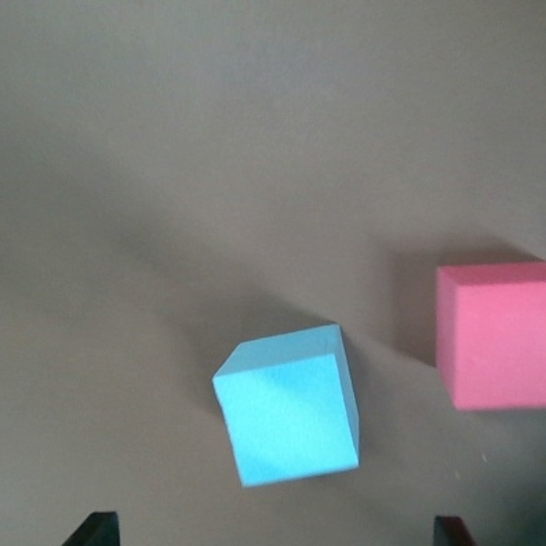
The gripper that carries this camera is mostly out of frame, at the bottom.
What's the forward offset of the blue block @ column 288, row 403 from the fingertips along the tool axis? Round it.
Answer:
About 0.09 metres
